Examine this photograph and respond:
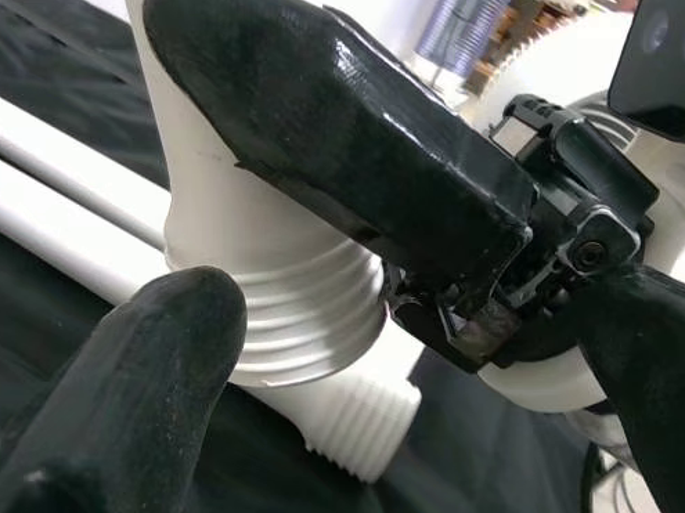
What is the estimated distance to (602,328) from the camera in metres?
0.088

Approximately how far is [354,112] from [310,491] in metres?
0.208

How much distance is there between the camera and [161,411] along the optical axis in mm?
67

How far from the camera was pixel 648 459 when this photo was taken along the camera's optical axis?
0.076 meters

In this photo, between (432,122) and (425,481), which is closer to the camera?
(432,122)

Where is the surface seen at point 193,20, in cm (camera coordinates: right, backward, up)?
(-2.1, -7.8, 3.3)

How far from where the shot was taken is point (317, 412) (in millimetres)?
240

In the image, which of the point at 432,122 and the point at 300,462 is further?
the point at 300,462

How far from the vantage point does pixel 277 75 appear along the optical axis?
78 mm

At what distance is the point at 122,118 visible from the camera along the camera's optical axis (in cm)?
47.8

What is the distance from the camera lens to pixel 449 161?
8.2 cm

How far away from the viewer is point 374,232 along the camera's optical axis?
0.088 meters

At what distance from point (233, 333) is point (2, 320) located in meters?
0.215

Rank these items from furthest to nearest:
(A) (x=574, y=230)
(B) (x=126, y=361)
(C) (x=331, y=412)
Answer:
(C) (x=331, y=412) > (A) (x=574, y=230) > (B) (x=126, y=361)

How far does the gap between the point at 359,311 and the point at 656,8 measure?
0.087m

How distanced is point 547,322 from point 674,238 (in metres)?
0.032

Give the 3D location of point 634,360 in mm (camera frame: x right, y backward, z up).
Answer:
(42, -81, -15)

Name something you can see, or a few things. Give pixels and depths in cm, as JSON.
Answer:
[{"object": "ribbed collar", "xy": [300, 317], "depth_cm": 12.4}]
